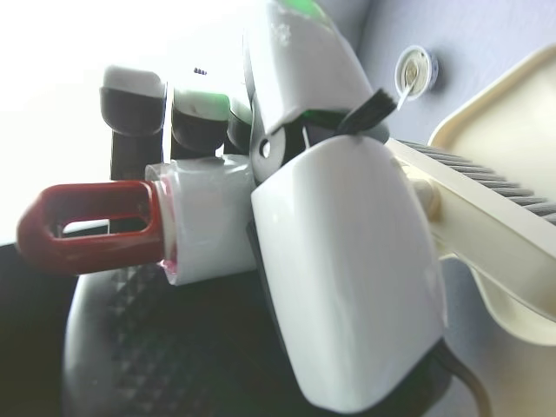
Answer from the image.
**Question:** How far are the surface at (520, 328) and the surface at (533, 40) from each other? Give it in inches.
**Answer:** 8.2

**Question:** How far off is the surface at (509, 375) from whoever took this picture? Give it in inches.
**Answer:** 9.6

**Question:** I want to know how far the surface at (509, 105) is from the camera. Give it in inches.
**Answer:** 7.4

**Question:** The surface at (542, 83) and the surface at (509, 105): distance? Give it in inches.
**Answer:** 0.9

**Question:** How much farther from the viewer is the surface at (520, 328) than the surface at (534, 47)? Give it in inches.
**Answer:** 1.9

